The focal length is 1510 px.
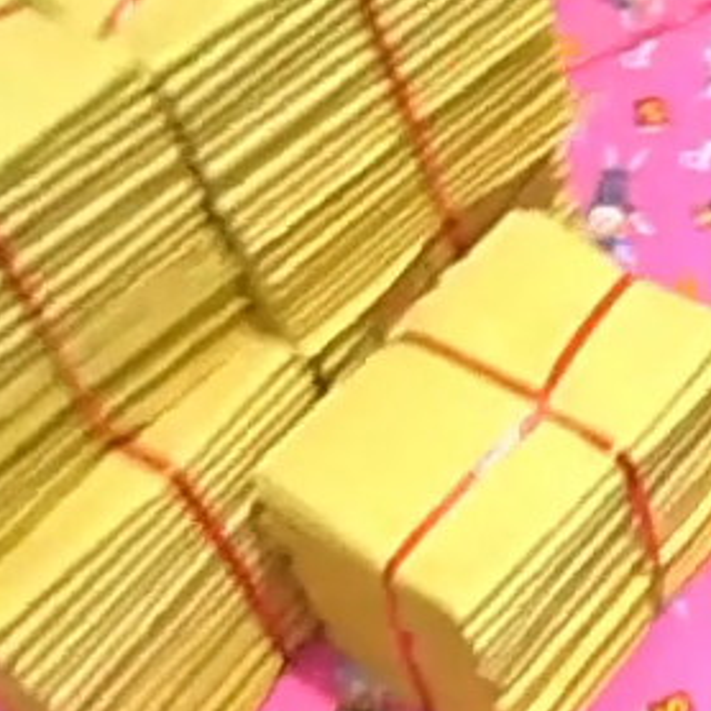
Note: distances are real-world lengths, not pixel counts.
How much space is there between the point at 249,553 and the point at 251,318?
9.6cm

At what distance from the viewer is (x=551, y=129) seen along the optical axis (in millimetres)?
642

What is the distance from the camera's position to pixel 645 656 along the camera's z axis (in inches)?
24.94

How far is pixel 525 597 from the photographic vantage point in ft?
1.78

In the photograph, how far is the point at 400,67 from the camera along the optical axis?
582mm

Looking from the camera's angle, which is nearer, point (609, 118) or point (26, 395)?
point (26, 395)

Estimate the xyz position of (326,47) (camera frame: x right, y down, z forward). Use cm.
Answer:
(-0.9, -10.9, 55.9)

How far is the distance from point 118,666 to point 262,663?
7.9cm

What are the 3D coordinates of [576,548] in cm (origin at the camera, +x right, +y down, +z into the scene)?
(8.2, 7.2, 55.5)

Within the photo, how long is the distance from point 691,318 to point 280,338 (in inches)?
6.37

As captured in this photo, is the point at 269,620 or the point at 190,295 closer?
the point at 190,295

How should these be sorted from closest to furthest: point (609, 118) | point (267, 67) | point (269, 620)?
1. point (267, 67)
2. point (269, 620)
3. point (609, 118)

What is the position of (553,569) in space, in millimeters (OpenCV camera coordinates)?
(73, 79, 550)

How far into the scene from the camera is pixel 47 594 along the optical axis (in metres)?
0.57

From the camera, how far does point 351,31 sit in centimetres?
56.3

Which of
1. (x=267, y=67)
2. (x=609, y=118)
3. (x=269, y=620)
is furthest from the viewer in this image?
(x=609, y=118)

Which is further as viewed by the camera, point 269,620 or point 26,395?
point 269,620

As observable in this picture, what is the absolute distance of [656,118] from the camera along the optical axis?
2.763 ft

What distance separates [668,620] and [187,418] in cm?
22.4

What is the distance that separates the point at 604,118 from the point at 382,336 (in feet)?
0.90

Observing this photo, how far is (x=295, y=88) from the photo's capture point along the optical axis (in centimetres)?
55.6

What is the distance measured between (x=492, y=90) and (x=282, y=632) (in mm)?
250

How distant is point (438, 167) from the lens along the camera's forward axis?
61.5cm
